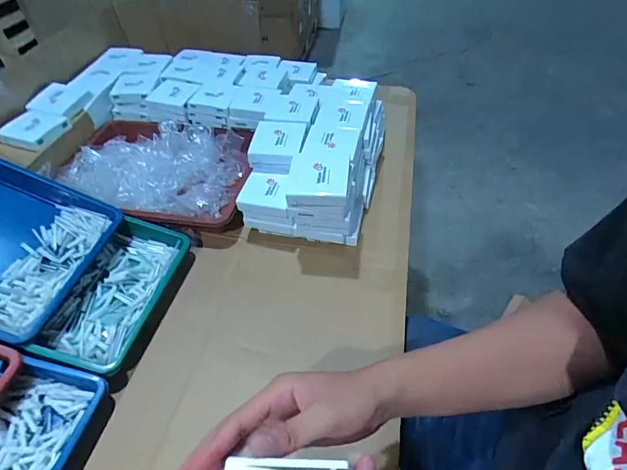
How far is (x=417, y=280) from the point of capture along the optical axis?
1.473 meters

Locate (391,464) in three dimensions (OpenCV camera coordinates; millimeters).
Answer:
(86, 255, 435)

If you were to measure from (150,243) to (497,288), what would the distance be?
52.42 inches

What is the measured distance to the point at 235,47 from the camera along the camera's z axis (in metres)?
0.952

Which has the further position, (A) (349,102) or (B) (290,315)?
(A) (349,102)

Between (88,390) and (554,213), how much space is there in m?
1.797

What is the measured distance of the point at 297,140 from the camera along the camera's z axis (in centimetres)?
63.9

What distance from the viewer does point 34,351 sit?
471mm

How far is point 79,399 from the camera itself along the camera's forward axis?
0.472 metres

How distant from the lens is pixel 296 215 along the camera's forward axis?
1.955 ft

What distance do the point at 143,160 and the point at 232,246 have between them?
23.2 cm

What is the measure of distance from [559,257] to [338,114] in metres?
1.362

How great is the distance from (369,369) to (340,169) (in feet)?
1.249

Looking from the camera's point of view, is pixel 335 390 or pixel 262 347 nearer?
pixel 335 390

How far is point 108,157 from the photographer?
0.703 m

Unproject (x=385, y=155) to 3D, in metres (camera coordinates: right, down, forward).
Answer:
(0.152, -0.166, 0.821)

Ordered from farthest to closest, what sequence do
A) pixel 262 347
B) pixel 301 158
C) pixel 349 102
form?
pixel 349 102 → pixel 301 158 → pixel 262 347

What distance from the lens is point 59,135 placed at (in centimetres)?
70.2

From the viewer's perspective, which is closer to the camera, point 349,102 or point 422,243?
point 349,102

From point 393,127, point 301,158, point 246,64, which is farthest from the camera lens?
point 393,127

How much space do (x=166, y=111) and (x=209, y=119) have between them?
91 mm

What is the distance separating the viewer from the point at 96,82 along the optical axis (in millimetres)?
795

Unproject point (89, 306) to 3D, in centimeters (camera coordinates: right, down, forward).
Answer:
(-31.7, 10.2, 55.4)
